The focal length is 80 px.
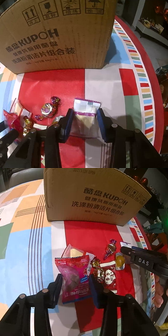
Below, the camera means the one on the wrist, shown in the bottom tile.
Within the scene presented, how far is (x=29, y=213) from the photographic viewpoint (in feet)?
0.542

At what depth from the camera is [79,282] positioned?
0.381 feet

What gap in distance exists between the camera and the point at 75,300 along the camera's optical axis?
114 millimetres

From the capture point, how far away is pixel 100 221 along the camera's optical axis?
0.202 metres

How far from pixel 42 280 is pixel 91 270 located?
3.67 inches

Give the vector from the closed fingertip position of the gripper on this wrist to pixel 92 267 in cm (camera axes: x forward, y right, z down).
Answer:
(2.1, 3.1, -1.3)

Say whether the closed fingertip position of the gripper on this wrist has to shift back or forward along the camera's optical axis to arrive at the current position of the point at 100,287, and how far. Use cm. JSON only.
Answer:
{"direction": "back", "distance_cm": 4.4}

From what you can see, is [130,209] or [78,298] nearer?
[78,298]

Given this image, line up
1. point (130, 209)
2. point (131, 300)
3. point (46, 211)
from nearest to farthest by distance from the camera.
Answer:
point (131, 300)
point (46, 211)
point (130, 209)

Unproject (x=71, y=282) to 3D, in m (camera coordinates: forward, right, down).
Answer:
(0.114, -0.019, 0.046)

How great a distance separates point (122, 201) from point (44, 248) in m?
0.197

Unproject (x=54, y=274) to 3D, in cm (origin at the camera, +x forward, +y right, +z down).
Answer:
(13.1, -5.2, 4.1)

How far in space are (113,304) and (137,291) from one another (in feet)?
0.583

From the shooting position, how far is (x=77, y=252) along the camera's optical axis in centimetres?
14.9

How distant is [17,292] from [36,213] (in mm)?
200

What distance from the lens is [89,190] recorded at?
0.108m

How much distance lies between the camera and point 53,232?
0.162 metres

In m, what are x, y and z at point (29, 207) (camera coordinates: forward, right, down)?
(0.173, -0.162, -0.140)

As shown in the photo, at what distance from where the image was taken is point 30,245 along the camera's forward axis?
13.7 cm

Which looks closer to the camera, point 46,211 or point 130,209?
point 46,211

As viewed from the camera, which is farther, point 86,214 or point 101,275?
point 86,214

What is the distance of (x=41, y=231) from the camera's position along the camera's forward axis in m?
0.154

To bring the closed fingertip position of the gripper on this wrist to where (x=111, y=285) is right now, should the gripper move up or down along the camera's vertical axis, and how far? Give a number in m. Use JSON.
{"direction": "down", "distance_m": 0.021}

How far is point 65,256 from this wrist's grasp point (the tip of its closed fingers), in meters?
0.041

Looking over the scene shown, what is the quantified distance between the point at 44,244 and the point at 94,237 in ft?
0.370

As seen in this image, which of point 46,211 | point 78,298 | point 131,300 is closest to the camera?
point 131,300

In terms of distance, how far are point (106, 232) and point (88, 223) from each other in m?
0.052
